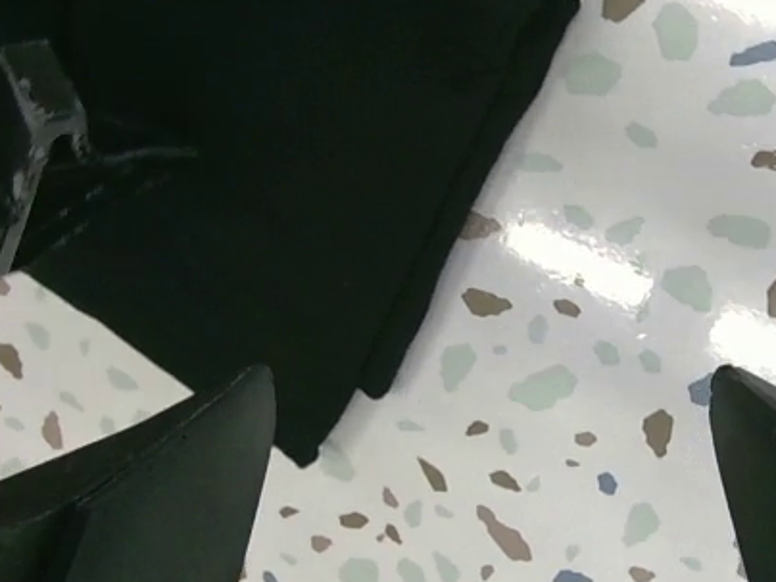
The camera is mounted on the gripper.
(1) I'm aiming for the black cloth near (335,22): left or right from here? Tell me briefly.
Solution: Left!
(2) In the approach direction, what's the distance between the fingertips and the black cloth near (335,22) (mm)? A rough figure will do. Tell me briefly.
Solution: Approximately 166 mm.
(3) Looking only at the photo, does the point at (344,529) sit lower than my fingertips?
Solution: Yes.
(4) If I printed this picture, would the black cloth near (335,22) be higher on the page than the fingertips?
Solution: Yes.
